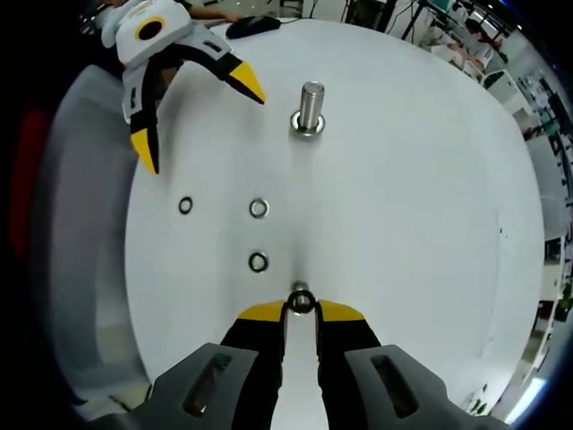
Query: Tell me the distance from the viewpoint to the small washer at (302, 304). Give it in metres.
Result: 0.122 meters
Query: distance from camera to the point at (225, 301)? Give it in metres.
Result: 0.165 meters
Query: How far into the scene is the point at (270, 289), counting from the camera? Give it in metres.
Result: 0.168 meters
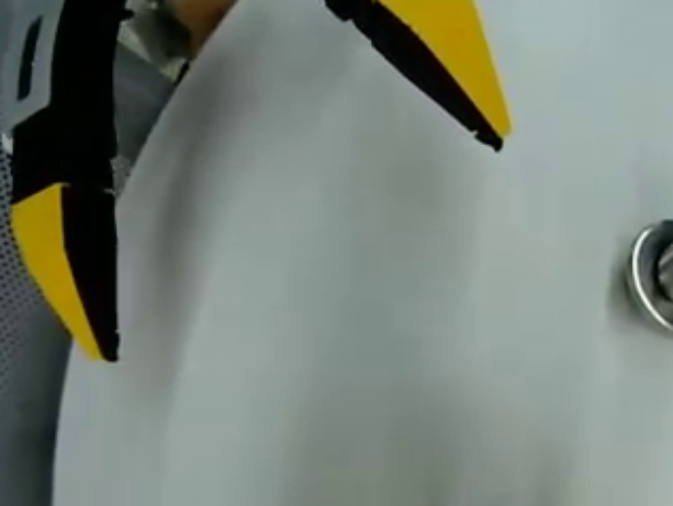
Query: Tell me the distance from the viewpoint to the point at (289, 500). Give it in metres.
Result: 0.120 meters
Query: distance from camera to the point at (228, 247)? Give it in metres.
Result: 0.160 meters
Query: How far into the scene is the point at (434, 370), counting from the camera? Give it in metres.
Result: 0.123 meters
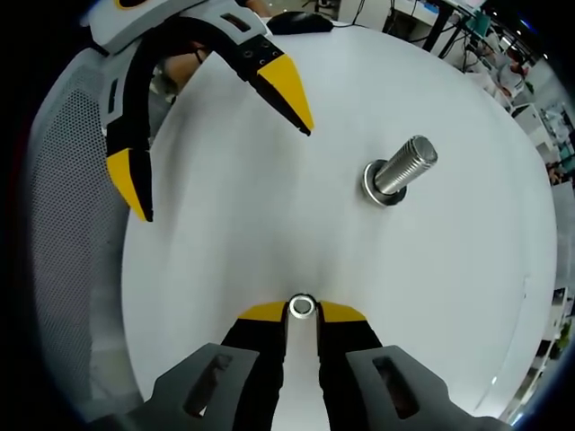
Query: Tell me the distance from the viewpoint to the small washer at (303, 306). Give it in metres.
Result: 0.123 meters
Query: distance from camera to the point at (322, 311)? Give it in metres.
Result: 0.095 meters
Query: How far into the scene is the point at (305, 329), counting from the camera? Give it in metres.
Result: 0.121 meters
